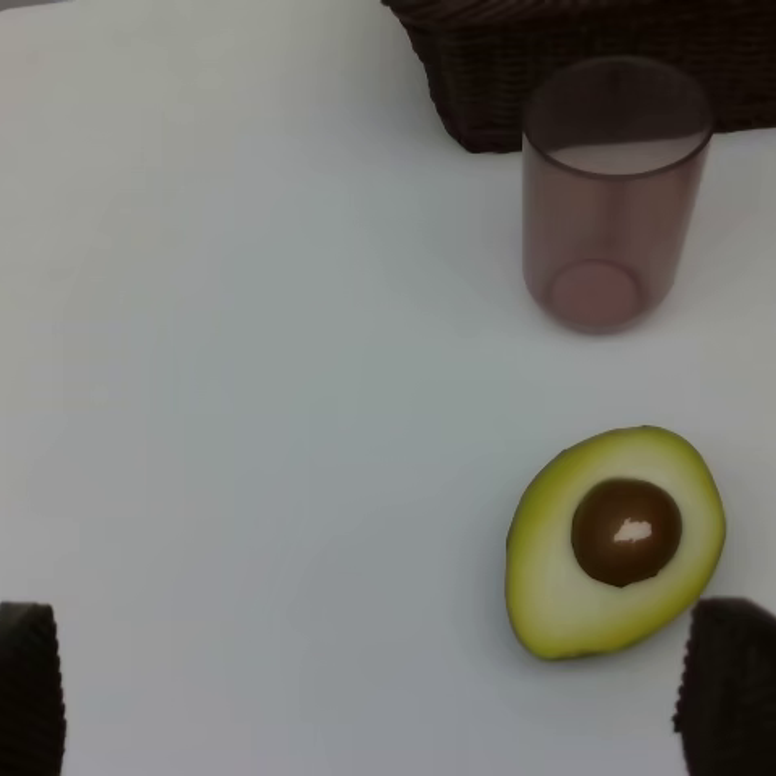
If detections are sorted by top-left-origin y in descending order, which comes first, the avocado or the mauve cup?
the avocado
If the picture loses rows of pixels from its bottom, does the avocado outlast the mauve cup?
no
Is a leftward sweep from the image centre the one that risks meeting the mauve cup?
no
